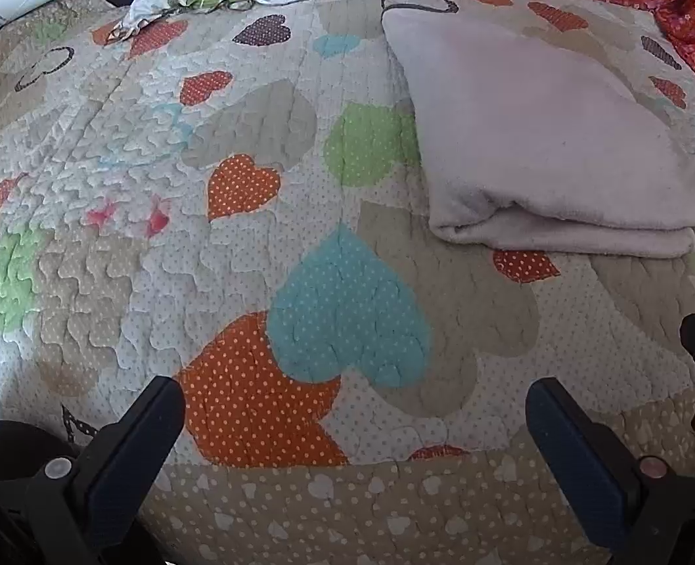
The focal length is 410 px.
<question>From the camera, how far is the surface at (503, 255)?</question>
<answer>around 0.226 m</answer>
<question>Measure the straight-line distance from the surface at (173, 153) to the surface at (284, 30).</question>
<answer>around 0.225 m</answer>
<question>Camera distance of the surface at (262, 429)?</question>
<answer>around 0.191 m</answer>
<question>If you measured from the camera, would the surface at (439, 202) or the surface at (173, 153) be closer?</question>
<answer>the surface at (439, 202)</answer>
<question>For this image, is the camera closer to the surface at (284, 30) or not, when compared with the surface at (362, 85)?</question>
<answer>no</answer>
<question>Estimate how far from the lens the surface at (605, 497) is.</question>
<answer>around 0.062 m</answer>
